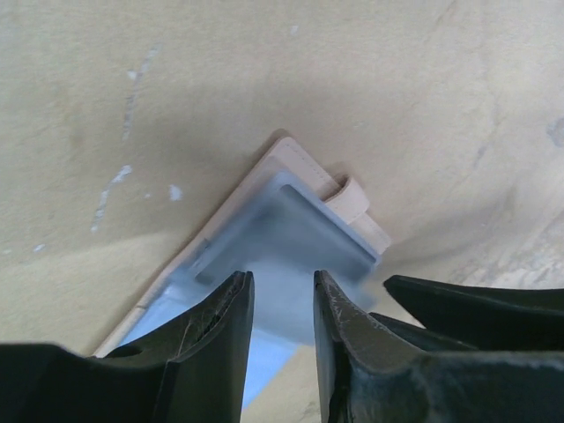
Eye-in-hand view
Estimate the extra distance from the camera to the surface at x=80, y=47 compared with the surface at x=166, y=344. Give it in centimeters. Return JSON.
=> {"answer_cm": 4.7}
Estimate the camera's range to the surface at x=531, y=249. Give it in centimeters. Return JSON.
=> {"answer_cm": 32.3}
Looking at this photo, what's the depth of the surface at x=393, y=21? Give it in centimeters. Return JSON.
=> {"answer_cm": 16.6}
